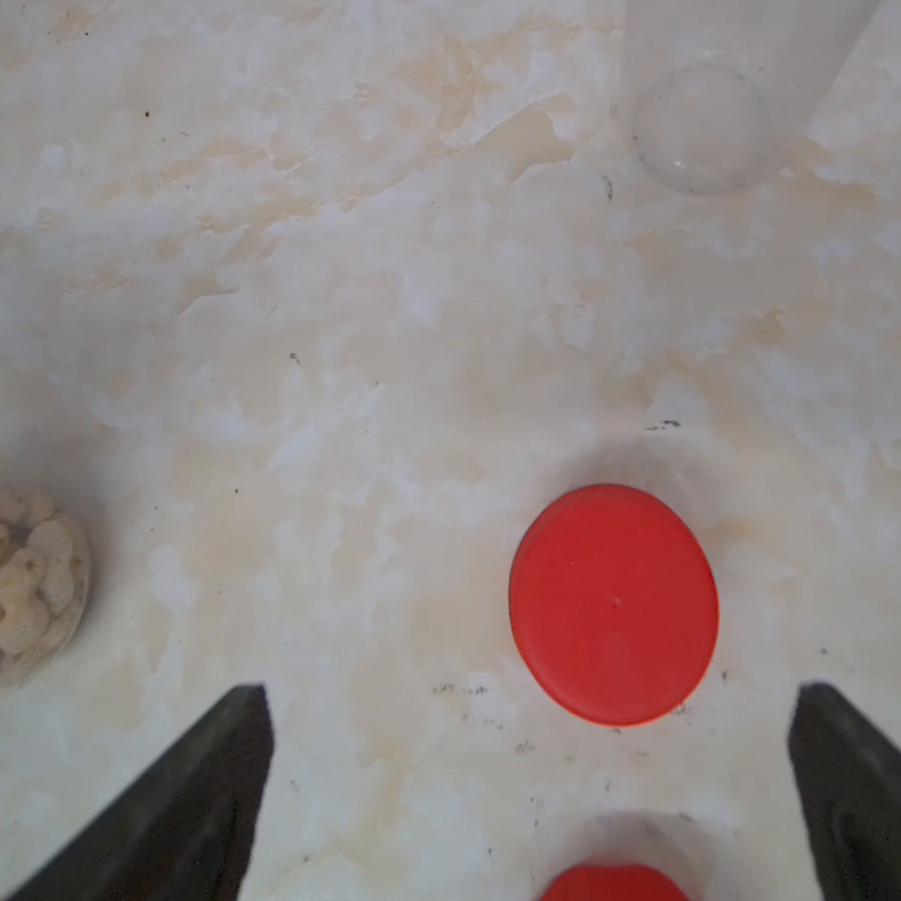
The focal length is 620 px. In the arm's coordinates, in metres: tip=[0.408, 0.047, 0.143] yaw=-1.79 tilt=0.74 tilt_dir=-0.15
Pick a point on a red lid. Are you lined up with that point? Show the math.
Red lid: pixel (614, 584)
Where the gripper would land if it went straight down: (553, 650)
Gap right in the image ≈ 0.019 m
Gap up in the image ≈ 0.019 m
Image right, in the arm's axes = (cos(yaw), sin(yaw)) = (cos(-1.79), sin(-1.79)) = (-0.217, -0.976)
Image up, in the arm's axes = (-sin(yaw), cos(yaw)) = (0.976, -0.217)
Move = gap right · image right + gap up · image up = 0.019 · (-0.217, -0.976) + 0.019 · (0.976, -0.217) = (0.014, -0.023) m
Goal = tip + move = (0.408, 0.047) + (0.014, -0.023) = (0.422, 0.024) m
Distance to move = √(0.014² + (-0.023)²) = 0.027 m
Lined up (within 0.02 m)? 0.027 ≥ 0.02, so no
